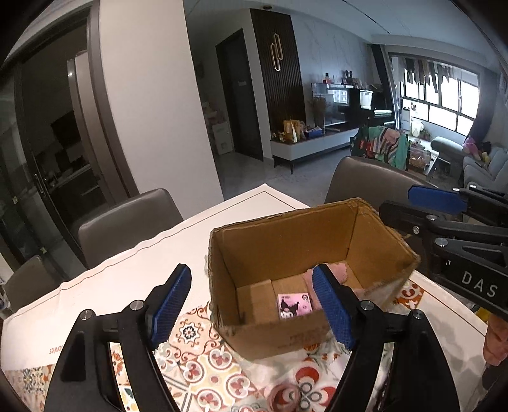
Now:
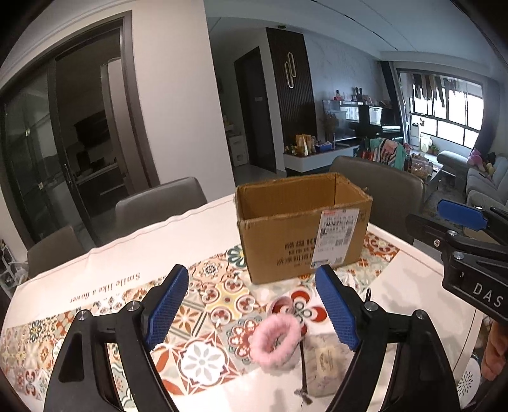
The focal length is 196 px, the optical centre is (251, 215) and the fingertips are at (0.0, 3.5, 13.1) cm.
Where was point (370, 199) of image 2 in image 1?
[417, 260]
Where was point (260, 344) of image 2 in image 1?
out of view
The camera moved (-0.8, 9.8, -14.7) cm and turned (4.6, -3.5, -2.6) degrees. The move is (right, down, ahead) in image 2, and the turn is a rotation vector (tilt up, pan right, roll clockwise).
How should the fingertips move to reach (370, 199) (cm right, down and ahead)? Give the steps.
Match in image 1: (417, 260)
Lens distortion: too large to triangulate
Depth: about 28.3 cm
Right of the camera: about 19.7 cm
Down from the camera: about -2.7 cm
Offset = (right, down, depth) - fingertips = (19.7, -2.7, 28.3) - (0.0, 3.5, 13.1) = (19.7, -6.2, 15.2) cm
Between the fingers? no
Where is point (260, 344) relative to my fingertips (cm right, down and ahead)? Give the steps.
Match in image 1: out of view, so can't triangulate
Depth: about 21.2 cm
Right of the camera: about 1.2 cm
Down from the camera: about 16.6 cm
Offset = (right, down, depth) - fingertips = (1.2, 16.6, 21.2) - (0.0, 3.5, 13.1) = (1.2, 13.1, 8.1) cm
Between the fingers? no
